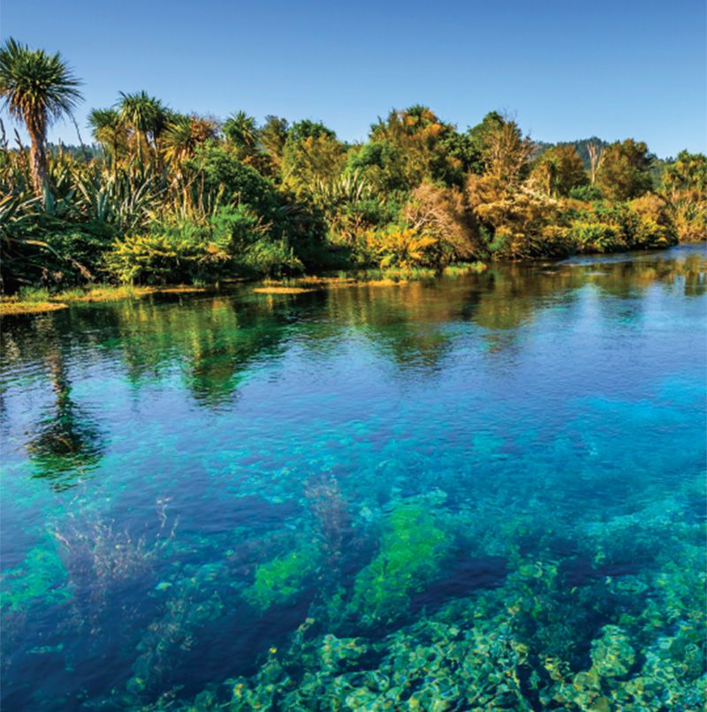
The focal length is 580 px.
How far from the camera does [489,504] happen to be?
849 cm

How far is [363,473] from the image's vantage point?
9570mm

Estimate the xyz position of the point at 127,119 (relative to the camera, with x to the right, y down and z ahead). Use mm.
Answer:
(-15898, -16645, 40906)

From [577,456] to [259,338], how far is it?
41.1ft

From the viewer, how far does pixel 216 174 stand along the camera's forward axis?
125 feet

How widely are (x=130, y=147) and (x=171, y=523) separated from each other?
46.0 m

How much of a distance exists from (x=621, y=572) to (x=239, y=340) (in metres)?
15.0

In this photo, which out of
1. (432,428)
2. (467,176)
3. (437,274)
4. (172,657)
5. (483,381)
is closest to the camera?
(172,657)

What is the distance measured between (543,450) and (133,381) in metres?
10.2

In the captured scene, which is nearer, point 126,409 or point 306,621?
point 306,621

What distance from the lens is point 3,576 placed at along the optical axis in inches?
275

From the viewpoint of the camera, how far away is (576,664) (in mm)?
5387

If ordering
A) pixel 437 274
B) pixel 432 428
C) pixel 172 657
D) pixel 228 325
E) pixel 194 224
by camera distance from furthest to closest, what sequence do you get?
1. pixel 437 274
2. pixel 194 224
3. pixel 228 325
4. pixel 432 428
5. pixel 172 657

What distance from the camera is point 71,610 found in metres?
6.38

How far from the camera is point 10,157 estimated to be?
1395 inches

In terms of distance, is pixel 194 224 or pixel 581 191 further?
pixel 581 191

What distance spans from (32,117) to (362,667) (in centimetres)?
3285

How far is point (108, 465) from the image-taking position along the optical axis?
32.9 ft

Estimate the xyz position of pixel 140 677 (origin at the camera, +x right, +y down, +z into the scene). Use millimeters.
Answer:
(-1979, 2987, 5387)

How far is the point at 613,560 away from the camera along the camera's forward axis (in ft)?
23.1

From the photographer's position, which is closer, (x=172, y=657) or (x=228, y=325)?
(x=172, y=657)

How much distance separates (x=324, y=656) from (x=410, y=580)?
5.04 ft

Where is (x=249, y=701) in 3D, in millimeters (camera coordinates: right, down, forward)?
(-910, 3031, 5090)
